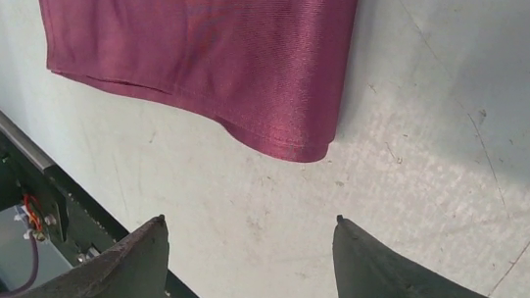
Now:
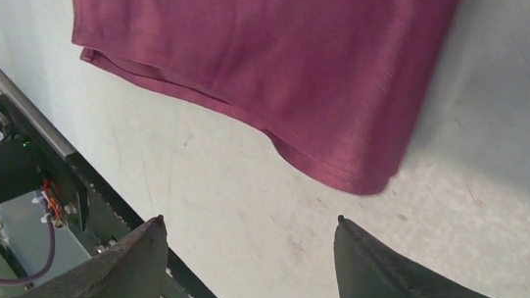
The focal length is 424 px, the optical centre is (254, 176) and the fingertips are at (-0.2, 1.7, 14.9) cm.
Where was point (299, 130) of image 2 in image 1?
[246, 112]
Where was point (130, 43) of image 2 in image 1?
[100, 62]
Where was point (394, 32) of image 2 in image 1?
[312, 13]
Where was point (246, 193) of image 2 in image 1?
[207, 181]
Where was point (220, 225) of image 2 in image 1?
[188, 216]
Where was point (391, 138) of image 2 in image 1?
[323, 108]
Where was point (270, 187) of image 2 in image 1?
[227, 172]
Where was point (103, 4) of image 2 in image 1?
[72, 30]
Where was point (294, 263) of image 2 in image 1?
[254, 243]
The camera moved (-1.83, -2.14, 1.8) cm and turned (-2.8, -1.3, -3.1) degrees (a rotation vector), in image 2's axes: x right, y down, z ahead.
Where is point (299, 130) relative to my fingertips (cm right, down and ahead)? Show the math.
Match in image 1: (246, 112)
Lens distortion: small
Corrected for the turn = (246, 112) rotated by (2.8, 1.3, 3.1) degrees = (260, 91)
Shift in x = 260 - 299 = -39 px
Pixels from centre = 260 - 254 = 6 px
Depth = (focal length * move right - pixels from centre * move ahead) / shift = (424 * (-1.83) - 6 * 1.8) / (-39) = (-775.92 - 10.8) / (-39) = -786.72 / (-39) = 20.2 cm
Right of the camera = (x - centre x) * depth / focal length = (299 - 254) * 20.2 / 424 = 2.1 cm
Down from the camera = (y - centre y) * depth / focal length = (130 - 176) * 20.2 / 424 = -2.2 cm
From the fingertips = (right, down, depth) - fingertips = (2.1, -2.2, 20.2) - (-0.2, 1.7, 14.9) = (2.3, -3.9, 5.3) cm
Between the fingers? no
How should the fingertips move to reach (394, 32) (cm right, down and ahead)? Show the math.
Match in image 1: (312, 13)
Lens distortion: small
Corrected for the turn = (312, 13) rotated by (2.8, 1.3, 3.1) degrees = (333, -8)
Shift in x = 333 - 394 = -61 px
Pixels from centre = 333 - 254 = 79 px
Depth = (focal length * move right - pixels from centre * move ahead) / shift = (424 * (-1.83) - 79 * 1.8) / (-61) = (-775.92 - 142.2) / (-61) = -918.12 / (-61) = 15.1 cm
Right of the camera = (x - centre x) * depth / focal length = (394 - 254) * 15.1 / 424 = 5.0 cm
Down from the camera = (y - centre y) * depth / focal length = (32 - 176) * 15.1 / 424 = -5.1 cm
From the fingertips = (right, down, depth) - fingertips = (5.0, -5.1, 15.1) - (-0.2, 1.7, 14.9) = (5.2, -6.8, 0.2) cm
Between the fingers? no
